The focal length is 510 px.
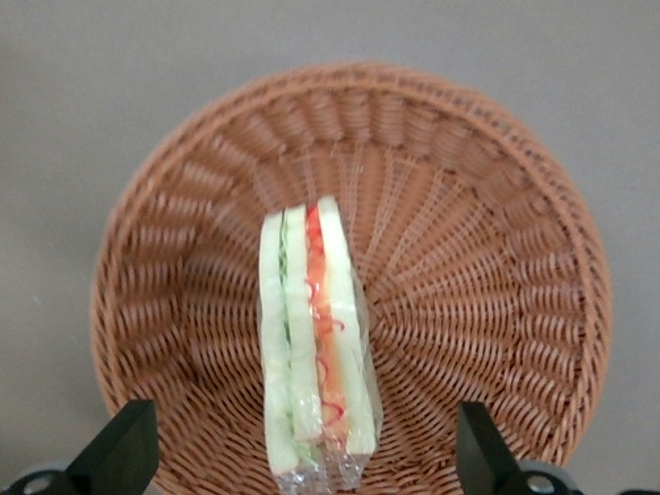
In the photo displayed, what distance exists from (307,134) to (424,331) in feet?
0.468

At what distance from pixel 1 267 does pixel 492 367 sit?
0.331 metres

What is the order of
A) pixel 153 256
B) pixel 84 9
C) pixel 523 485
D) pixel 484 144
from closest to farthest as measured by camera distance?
pixel 523 485, pixel 484 144, pixel 153 256, pixel 84 9

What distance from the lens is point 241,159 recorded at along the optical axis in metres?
0.308

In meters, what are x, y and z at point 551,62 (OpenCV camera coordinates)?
(0.142, -0.119, 0.322)

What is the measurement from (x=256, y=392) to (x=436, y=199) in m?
0.171

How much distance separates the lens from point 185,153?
28.1 cm

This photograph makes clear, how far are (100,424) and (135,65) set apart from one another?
24.2cm

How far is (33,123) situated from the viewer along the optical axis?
0.338 meters

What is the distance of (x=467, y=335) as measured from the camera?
32.2 cm

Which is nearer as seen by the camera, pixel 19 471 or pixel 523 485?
pixel 523 485

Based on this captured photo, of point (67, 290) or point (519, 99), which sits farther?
point (67, 290)

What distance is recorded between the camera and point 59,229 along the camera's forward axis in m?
0.344

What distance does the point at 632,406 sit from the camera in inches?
13.41

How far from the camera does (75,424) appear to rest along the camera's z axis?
0.355 m

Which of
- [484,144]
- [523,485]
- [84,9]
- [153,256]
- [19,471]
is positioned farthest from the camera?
[19,471]

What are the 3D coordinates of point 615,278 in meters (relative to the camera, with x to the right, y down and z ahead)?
(0.191, 0.021, 0.333)

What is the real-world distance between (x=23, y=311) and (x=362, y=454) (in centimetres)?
25.9

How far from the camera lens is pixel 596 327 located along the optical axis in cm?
27.9

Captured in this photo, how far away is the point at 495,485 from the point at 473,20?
294 mm

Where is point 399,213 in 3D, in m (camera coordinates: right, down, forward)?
(0.044, -0.021, 0.319)

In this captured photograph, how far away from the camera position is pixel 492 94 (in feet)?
1.067

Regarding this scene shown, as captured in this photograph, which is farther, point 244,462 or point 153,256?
point 244,462
